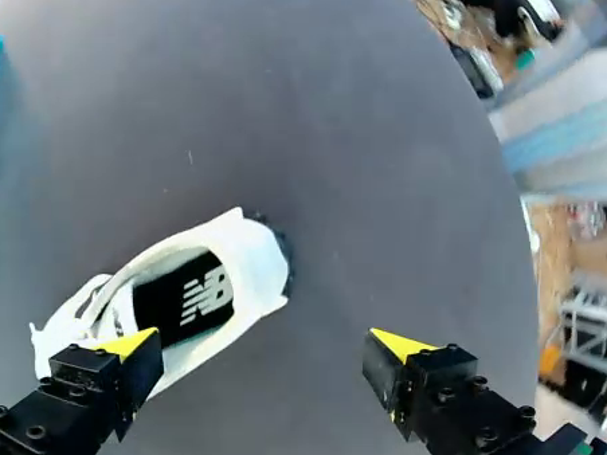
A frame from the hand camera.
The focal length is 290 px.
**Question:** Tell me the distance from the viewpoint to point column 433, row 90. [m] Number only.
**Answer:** 0.281

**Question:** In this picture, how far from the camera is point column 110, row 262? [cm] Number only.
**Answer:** 22.9

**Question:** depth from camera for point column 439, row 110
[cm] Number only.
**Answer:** 28.1

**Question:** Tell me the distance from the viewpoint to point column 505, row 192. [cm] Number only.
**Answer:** 28.8

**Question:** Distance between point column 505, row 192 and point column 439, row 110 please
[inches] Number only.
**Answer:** 5.1

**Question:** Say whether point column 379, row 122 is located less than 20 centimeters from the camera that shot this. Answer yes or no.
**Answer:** No.

